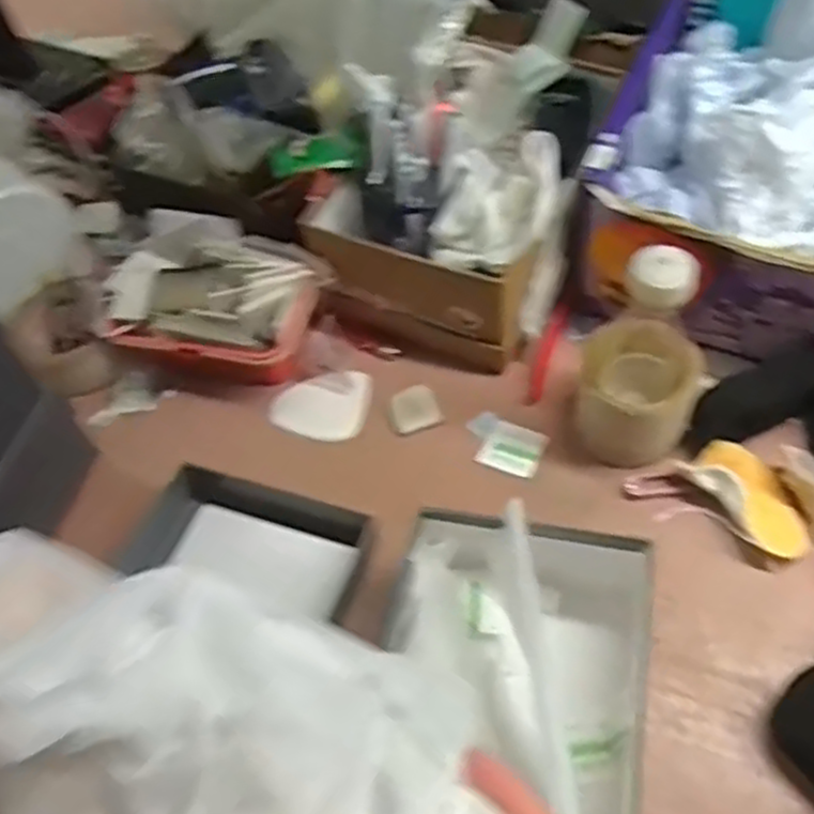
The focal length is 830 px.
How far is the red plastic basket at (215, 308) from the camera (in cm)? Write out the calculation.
Edge pixels: (113, 267), (308, 333)
Physical size: about 17.4 cm
Apparent size = sqrt((308 - 113)^2 + (333 - 267)^2) = 206 px
Distance = focal length * physical size / apparent size = 830 * 17.4 / 206 = 70.1 cm
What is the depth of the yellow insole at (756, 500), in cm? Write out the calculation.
Edge pixels: (705, 447), (807, 554)
Physical size: about 10.9 cm
Apparent size = sqrt((807 - 705)^2 + (554 - 447)^2) = 148 px
Distance = focal length * physical size / apparent size = 830 * 10.9 / 148 = 61.1 cm
